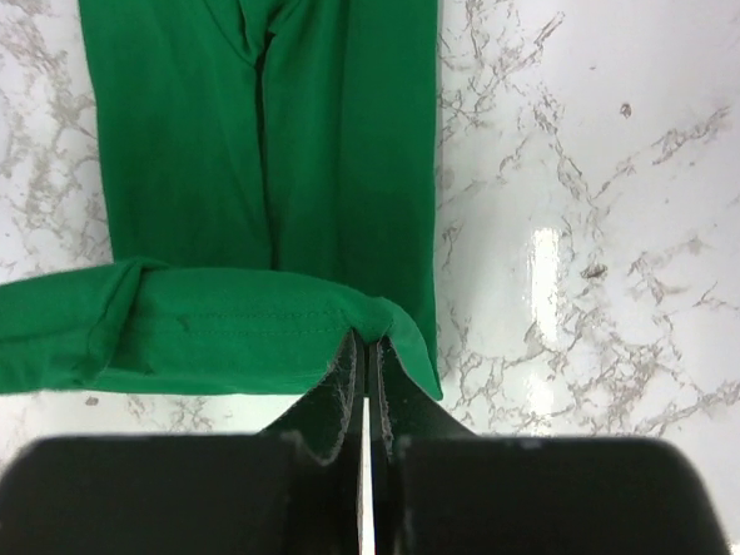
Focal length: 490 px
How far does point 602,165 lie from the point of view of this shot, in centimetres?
24.9 cm
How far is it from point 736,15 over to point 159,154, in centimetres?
30.7 cm
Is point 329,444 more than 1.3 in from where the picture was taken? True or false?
true
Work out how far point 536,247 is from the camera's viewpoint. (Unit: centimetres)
26.3 cm
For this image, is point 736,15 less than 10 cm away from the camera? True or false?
false
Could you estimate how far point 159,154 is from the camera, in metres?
0.290 m
